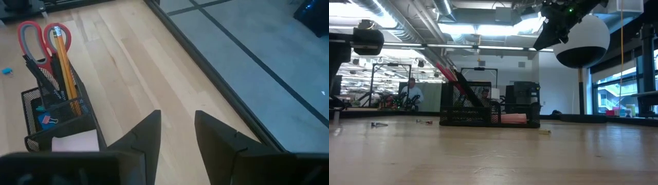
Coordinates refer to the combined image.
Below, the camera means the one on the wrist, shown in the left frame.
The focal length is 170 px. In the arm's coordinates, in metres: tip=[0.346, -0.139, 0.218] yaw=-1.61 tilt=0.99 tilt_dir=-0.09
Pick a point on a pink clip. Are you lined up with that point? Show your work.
Pink clip: at (46, 119)
Where the gripper would land if lowered straight down: (161, 177)
Gap right in the image: about -0.210 m
Gap up in the image: about 0.086 m
Image right, in the arm's axes = (cos(yaw), sin(yaw)) = (cos(-1.61), sin(-1.61)) = (-0.039, -0.999)
Image up, in the arm's axes = (-sin(yaw), cos(yaw)) = (0.999, -0.039)
Move = gap right * image right + gap up * image up = -0.210 * (-0.039, -0.999) + 0.086 * (0.999, -0.039) = (0.094, 0.206) m
Target = tip + move = (0.346, -0.139) + (0.094, 0.206) = (0.440, 0.067) m
Distance to move = sqrt(0.094^2 + 0.206^2) = 0.226 m
Lined up (within 0.02 m)? 0.226 >= 0.02, so no
